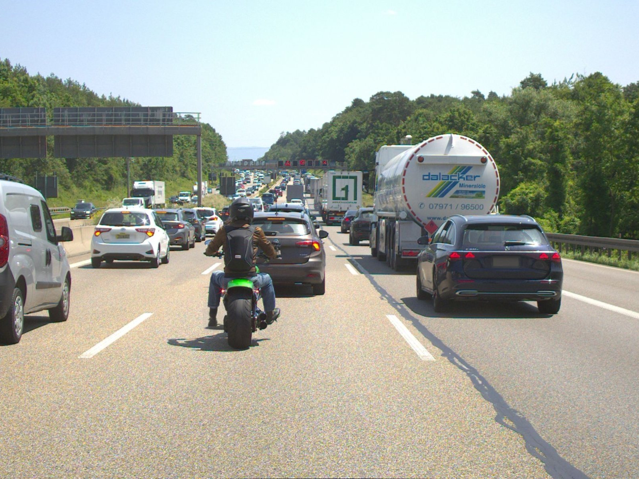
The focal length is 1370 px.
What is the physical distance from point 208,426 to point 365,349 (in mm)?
5669

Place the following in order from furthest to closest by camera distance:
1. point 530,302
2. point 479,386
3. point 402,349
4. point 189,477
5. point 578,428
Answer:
point 530,302 > point 402,349 > point 479,386 > point 578,428 > point 189,477

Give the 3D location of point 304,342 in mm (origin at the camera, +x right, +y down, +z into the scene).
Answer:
(-171, 1187, 15830)

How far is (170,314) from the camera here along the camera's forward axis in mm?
19491

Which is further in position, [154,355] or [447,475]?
[154,355]

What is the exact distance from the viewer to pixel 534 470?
809 cm

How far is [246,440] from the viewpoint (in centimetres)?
913

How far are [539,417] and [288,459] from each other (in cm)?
259

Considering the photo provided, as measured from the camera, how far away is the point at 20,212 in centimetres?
1508

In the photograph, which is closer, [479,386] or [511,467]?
[511,467]

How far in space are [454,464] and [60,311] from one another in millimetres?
10488

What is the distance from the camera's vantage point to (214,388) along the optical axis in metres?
11.6

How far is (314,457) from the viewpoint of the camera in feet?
28.1

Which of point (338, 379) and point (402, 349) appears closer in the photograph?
point (338, 379)

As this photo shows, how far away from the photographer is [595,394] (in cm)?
1147

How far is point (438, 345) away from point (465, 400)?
4.67m

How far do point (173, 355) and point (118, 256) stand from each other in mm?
19987

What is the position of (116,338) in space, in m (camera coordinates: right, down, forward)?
(-2.39, 1.15, 16.10)

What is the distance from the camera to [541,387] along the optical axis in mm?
11974

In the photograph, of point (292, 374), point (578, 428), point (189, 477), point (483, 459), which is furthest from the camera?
point (292, 374)

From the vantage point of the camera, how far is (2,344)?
15.3 m

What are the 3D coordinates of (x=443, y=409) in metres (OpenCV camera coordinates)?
(0.95, 1.31, 10.56)

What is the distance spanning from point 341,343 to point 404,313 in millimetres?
4365
